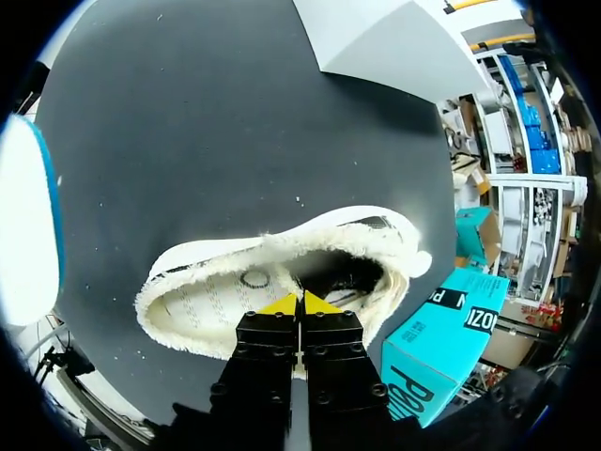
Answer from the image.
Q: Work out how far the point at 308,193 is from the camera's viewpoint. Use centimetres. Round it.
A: Its depth is about 18 cm.
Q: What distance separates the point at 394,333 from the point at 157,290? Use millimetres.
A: It comes to 334 mm.
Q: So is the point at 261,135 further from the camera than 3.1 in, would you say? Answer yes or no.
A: yes
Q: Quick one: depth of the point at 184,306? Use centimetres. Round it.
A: 13 cm from the camera.
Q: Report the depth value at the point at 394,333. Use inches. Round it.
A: About 11 in from the camera.
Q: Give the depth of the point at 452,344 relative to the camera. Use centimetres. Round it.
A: 19 cm from the camera.
